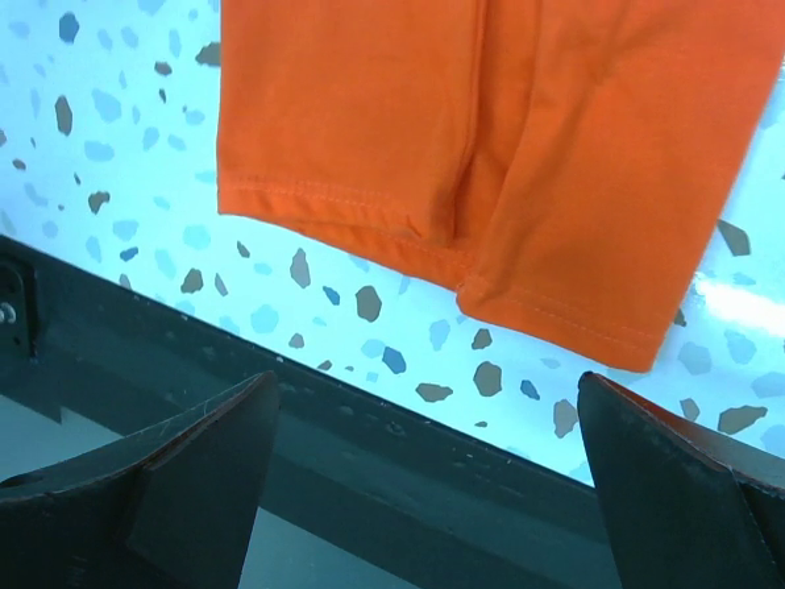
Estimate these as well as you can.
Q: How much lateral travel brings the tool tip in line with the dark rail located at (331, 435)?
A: Left by 5.6cm.
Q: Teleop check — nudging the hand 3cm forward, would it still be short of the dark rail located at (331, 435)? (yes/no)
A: Yes.
